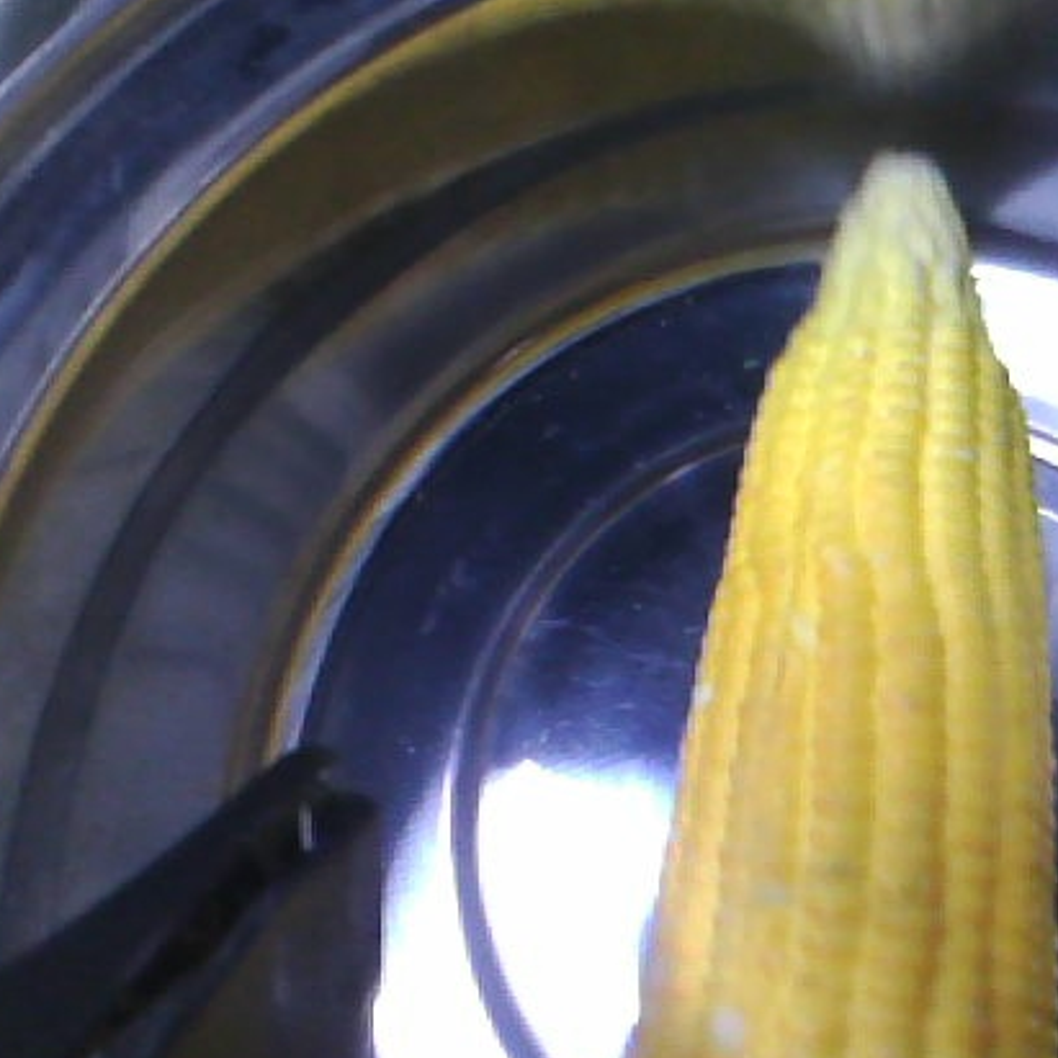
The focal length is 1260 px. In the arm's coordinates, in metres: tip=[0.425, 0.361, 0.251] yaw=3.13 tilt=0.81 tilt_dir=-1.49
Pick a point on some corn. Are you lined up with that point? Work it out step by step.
Corn: pixel (853, 951)
Where the gripper would land if it went straight down: (727, 830)
Offset right in the picture ~ 0.011 m
Offset up in the picture ~ -0.012 m
Picture right, in the arm's axes = (cos(yaw), sin(yaw)) = (cos(3.13), sin(3.13)) = (-1.000, 0.012)
Picture up, in the arm's axes = (-sin(yaw), cos(yaw)) = (-0.012, -1.000)
Move = offset right * picture right + offset up * picture up = 0.011 * (-1.000, 0.012) + (-0.012) * (-0.012, -1.000) = (-0.011, 0.012) m
Target = tip + move = (0.425, 0.361) + (-0.011, 0.012) = (0.414, 0.373) m
Distance to move = sqrt((-0.011)**2 + 0.012**2) = 0.016 m
Lined up (within 0.02 m)? 0.016 < 0.02, so yes
